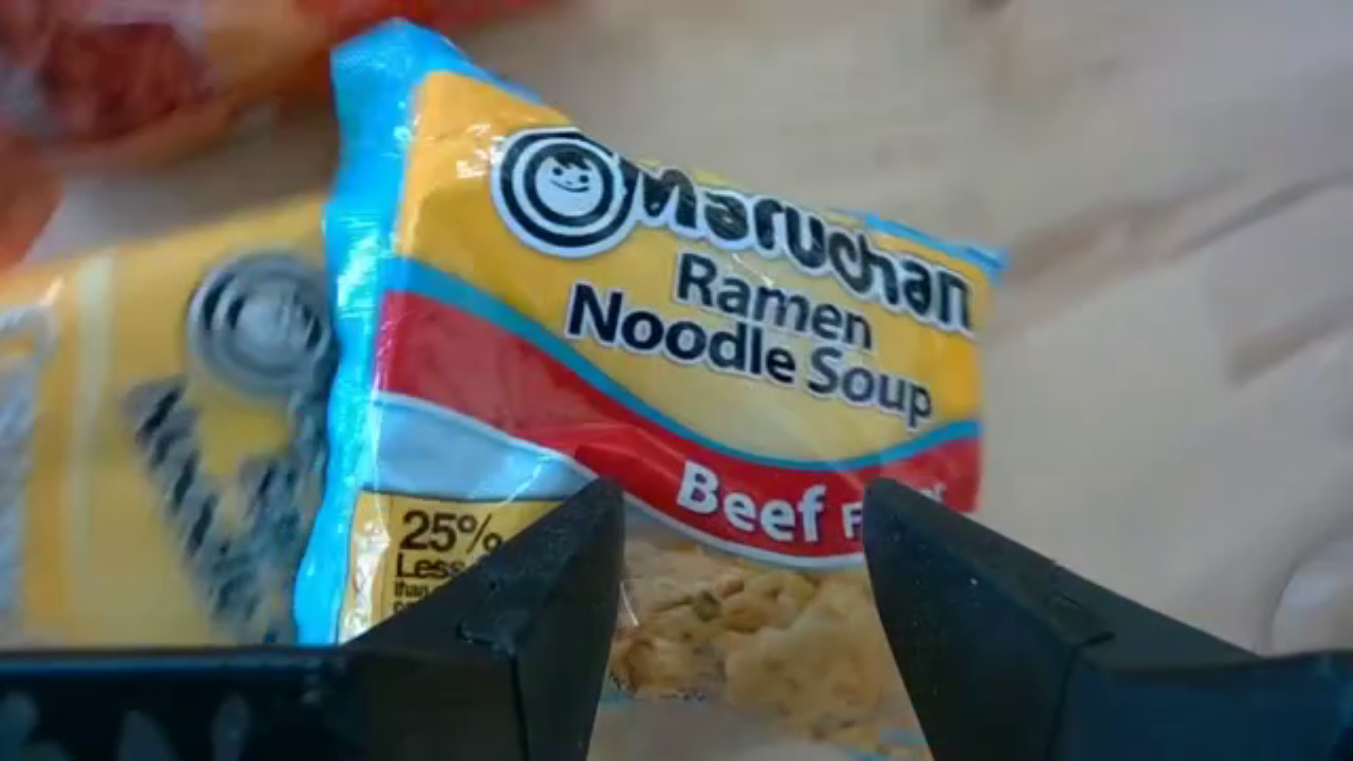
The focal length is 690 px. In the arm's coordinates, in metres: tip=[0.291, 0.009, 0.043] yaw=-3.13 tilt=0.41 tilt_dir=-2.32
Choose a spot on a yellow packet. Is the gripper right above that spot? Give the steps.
Yellow packet: at (149, 466)
Where the gripper would land: (742, 505)
Gap right in the picture ~ -0.088 m
Gap up in the picture ~ 0.008 m
Picture right, in the arm's axes = (cos(yaw), sin(yaw)) = (cos(-3.13), sin(-3.13)) = (-1.000, -0.012)
Picture up, in the arm's axes = (-sin(yaw), cos(yaw)) = (0.012, -1.000)
Move = gap right * picture right + gap up * picture up = -0.088 * (-1.000, -0.012) + 0.008 * (0.012, -1.000) = (0.088, -0.007) m
Goal = tip + move = (0.291, 0.009) + (0.088, -0.007) = (0.379, 0.002) m
Length of the move = sqrt(0.088**2 + (-0.007)**2) = 0.088 m
Lined up (within 0.02 m)? 0.088 >= 0.02, so no
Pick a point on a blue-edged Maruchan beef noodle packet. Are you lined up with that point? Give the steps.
Blue-edged Maruchan beef noodle packet: at (696, 318)
Where the gripper would land: (742, 505)
Gap right in the picture ~ -0.007 m
Gap up in the picture ~ 0.030 m
Picture right, in the arm's axes = (cos(yaw), sin(yaw)) = (cos(-3.13), sin(-3.13)) = (-1.000, -0.012)
Picture up, in the arm's axes = (-sin(yaw), cos(yaw)) = (0.012, -1.000)
Move = gap right * picture right + gap up * picture up = -0.007 * (-1.000, -0.012) + 0.030 * (0.012, -1.000) = (0.007, -0.030) m
Goal = tip + move = (0.291, 0.009) + (0.007, -0.030) = (0.298, -0.021) m
Length of the move = sqrt(0.007**2 + (-0.030)**2) = 0.031 m
Lined up (within 0.02 m)? 0.031 >= 0.02, so no
